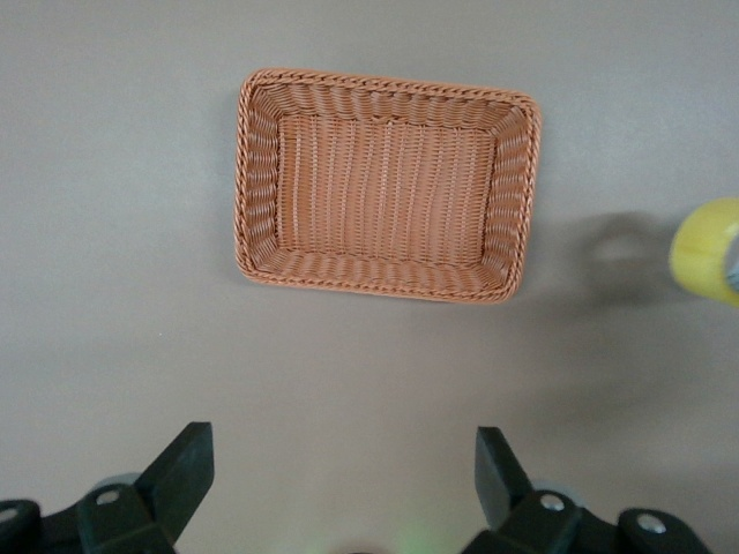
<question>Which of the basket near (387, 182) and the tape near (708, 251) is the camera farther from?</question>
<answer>basket</answer>
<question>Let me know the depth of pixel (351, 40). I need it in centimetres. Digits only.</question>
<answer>49.1</answer>
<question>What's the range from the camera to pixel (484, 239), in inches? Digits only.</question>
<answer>20.6</answer>
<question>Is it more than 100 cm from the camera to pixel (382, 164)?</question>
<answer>no</answer>
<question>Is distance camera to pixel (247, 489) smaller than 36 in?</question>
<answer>yes</answer>
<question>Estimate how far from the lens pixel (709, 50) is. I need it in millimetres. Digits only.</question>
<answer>494</answer>
